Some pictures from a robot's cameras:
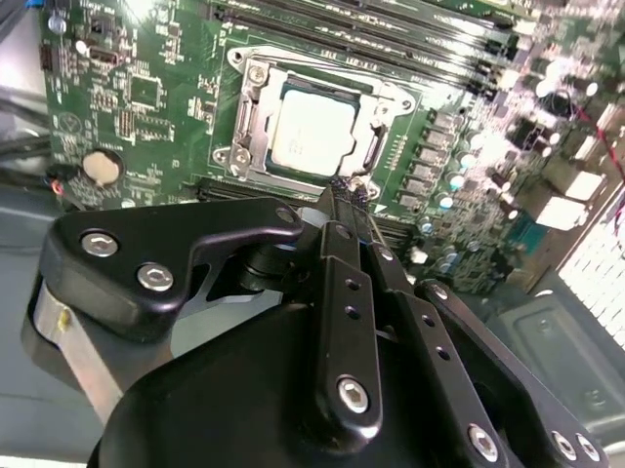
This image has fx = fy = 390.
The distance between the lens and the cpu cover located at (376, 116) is 21cm.
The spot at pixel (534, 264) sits 25cm from the camera.
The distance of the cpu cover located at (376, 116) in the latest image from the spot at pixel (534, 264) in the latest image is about 14cm.
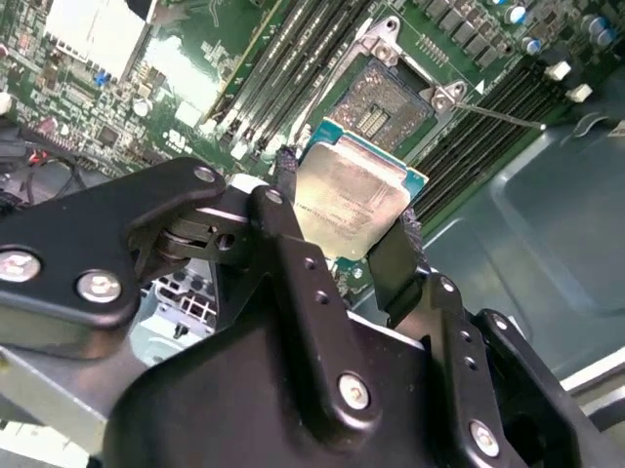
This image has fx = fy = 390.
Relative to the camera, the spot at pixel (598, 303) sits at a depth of 16cm.
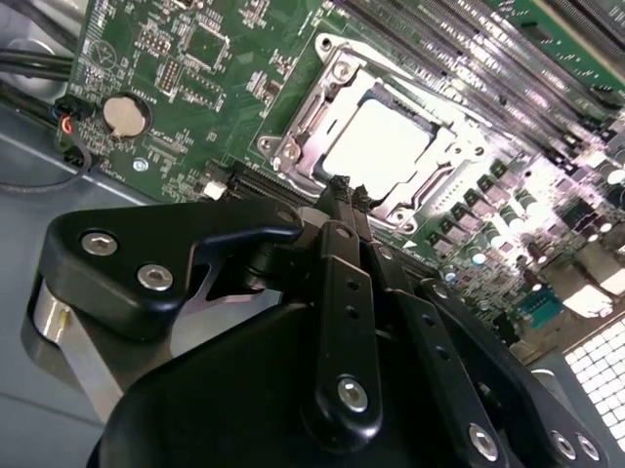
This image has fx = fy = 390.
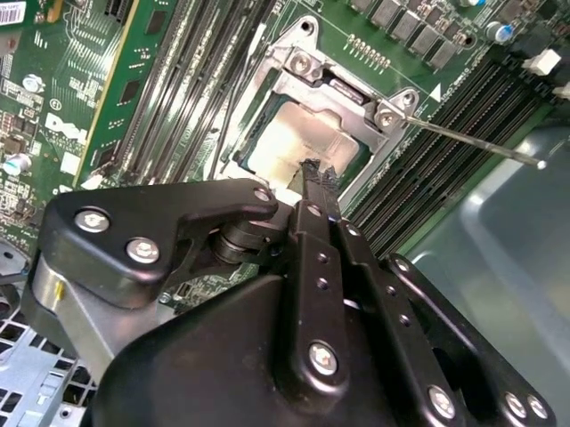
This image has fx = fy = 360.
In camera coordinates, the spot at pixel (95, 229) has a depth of 7cm.
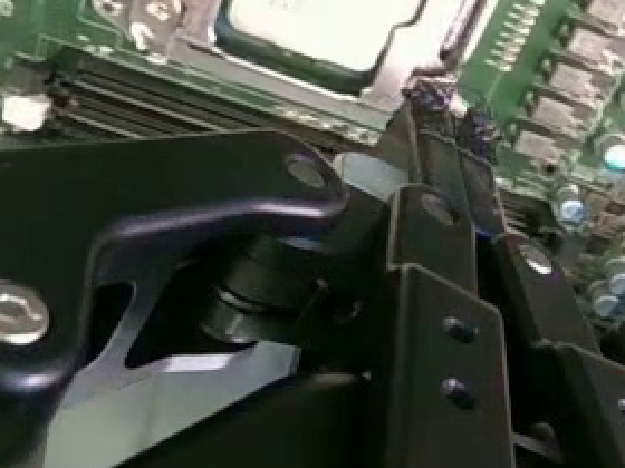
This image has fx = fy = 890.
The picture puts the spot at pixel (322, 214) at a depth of 11cm.
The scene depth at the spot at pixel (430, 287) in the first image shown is 12cm.
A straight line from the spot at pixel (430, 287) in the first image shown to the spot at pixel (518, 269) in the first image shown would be 16cm long.
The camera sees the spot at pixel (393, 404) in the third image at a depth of 7cm.
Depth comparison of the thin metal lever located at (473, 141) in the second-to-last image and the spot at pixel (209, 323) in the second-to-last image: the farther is the thin metal lever located at (473, 141) in the second-to-last image.
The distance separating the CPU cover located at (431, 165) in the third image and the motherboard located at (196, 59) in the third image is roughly 12cm.
